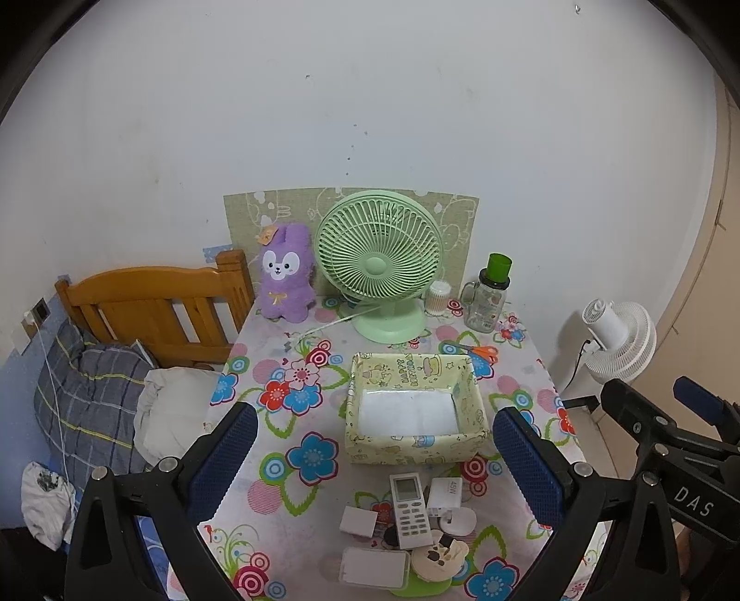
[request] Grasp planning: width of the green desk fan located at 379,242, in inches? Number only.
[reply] 8.3
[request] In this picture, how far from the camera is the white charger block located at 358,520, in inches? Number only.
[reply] 12.4
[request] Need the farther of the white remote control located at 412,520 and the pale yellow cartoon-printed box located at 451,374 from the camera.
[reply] pale yellow cartoon-printed box
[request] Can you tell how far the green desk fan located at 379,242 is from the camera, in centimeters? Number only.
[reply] 41.7
